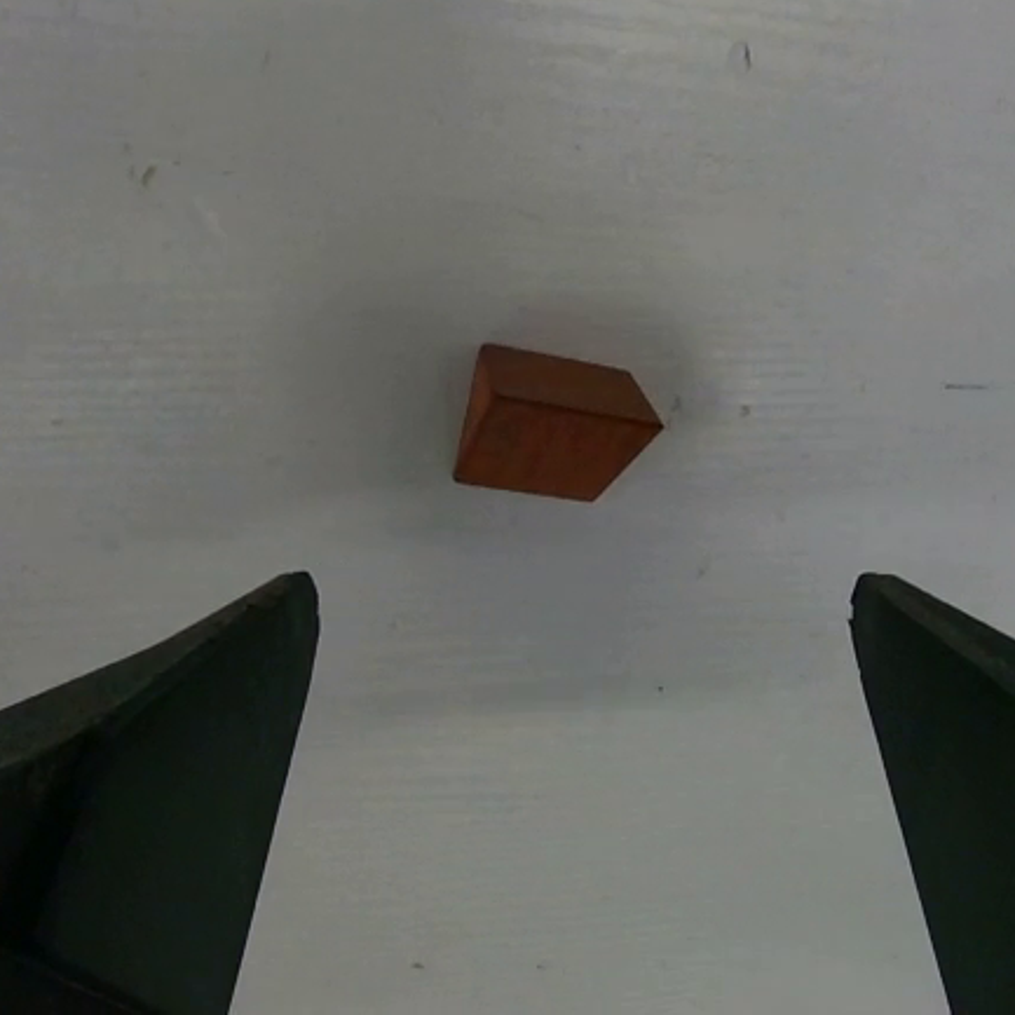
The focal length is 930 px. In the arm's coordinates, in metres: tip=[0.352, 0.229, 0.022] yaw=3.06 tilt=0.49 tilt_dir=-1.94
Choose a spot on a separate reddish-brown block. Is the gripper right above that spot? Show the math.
Separate reddish-brown block: pixel (549, 420)
Where the gripper would land: (570, 497)
Error right in the image ≈ -0.005 m
Error up in the image ≈ 0.023 m
Image right, in the arm's axes = (cos(yaw), sin(yaw)) = (cos(3.06), sin(3.06)) = (-0.997, 0.082)
Image up, in the arm's axes = (-sin(yaw), cos(yaw)) = (-0.082, -0.997)
Move = error right · image right + error up · image up = -0.005 · (-0.997, 0.082) + 0.023 · (-0.082, -0.997) = (0.003, -0.023) m
Goal = tip + move = (0.352, 0.229) + (0.003, -0.023) = (0.355, 0.206) m
Distance to move = √(0.003² + (-0.023)²) = 0.023 m
Lined up (within 0.02 m)? 0.023 ≥ 0.02, so no
